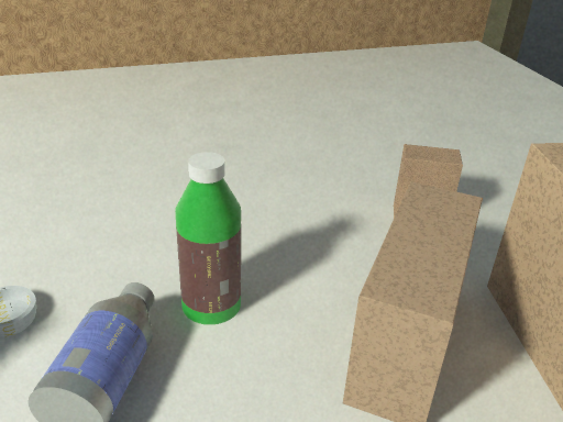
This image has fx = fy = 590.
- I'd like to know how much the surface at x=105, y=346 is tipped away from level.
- 24°
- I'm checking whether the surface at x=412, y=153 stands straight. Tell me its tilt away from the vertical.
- 89°
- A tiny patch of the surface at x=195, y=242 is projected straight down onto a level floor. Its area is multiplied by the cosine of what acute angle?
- 90°
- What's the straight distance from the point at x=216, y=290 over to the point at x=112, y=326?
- 101mm
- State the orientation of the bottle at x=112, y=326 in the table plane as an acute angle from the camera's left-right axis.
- 78°
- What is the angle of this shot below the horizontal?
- 34°
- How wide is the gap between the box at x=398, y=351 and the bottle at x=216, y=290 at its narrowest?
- 125mm
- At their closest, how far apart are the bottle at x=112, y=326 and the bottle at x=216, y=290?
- 26mm
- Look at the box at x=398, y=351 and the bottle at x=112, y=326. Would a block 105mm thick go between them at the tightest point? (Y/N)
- Y
